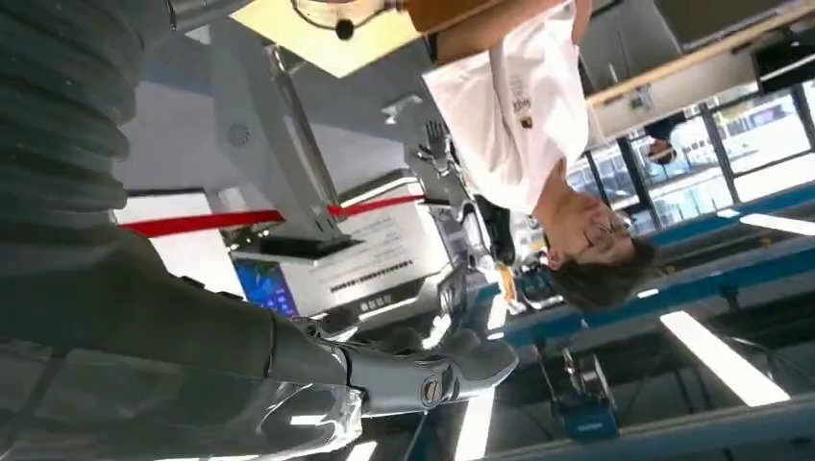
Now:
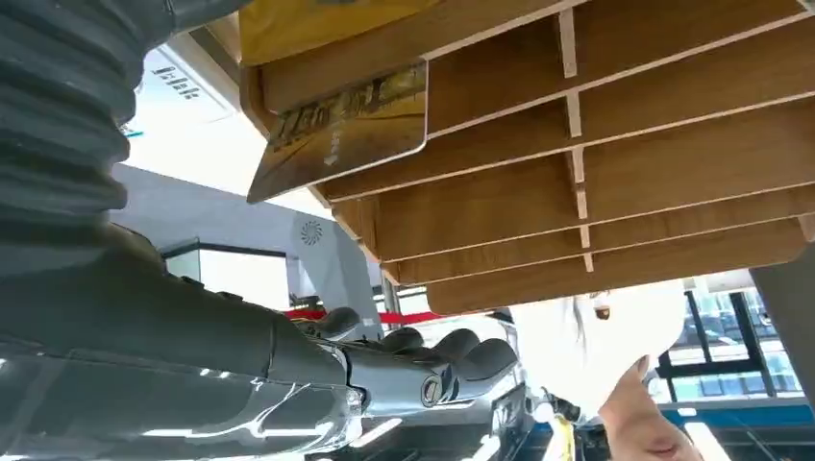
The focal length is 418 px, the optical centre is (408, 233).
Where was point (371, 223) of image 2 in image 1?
out of view
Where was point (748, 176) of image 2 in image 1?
out of view
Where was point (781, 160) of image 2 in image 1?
out of view
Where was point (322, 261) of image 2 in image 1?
[257, 161]
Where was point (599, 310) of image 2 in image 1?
[523, 121]
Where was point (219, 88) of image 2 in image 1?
out of view
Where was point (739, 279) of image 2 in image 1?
[627, 123]
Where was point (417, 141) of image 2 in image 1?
out of view
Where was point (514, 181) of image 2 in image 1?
out of view
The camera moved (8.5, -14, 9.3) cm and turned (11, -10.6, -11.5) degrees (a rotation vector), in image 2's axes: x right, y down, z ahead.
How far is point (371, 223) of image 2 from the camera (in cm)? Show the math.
Same point in image 1: out of view, so can't triangulate
Depth: about 21.8 cm
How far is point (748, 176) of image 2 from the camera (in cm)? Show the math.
Same point in image 1: out of view, so can't triangulate
Depth: about 17.2 cm
